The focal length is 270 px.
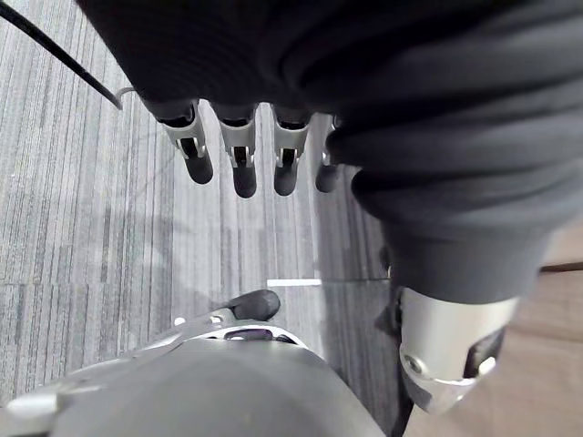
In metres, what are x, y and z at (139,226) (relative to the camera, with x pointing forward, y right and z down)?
(0.561, -0.323, -0.002)

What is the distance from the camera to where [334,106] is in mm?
61

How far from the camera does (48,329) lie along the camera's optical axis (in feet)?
1.610

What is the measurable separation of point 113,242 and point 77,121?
26.9cm

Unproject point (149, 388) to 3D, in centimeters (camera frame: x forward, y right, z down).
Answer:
(12.7, -6.8, 7.4)

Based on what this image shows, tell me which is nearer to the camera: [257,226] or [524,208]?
[524,208]

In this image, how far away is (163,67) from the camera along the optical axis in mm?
75

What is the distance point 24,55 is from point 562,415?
1070 mm

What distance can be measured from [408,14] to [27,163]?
2.435 feet

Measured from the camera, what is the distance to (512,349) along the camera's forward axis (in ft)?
1.127

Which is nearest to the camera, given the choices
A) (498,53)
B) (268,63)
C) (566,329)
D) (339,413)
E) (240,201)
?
(498,53)

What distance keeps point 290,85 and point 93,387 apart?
15.9cm

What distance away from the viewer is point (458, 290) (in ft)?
0.232

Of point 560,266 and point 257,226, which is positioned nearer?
point 560,266

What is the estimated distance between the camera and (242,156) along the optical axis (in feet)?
0.538

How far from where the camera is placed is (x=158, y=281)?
54.8 centimetres

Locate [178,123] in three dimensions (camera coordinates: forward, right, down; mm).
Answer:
(129, -56, -48)

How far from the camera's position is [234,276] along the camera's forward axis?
1.912ft

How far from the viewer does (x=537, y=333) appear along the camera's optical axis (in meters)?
0.316

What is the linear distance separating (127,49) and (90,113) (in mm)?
677

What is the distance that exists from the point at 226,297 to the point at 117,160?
36.4 centimetres

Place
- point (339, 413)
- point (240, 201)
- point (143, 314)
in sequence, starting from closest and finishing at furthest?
point (339, 413), point (143, 314), point (240, 201)

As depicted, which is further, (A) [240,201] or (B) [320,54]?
(A) [240,201]
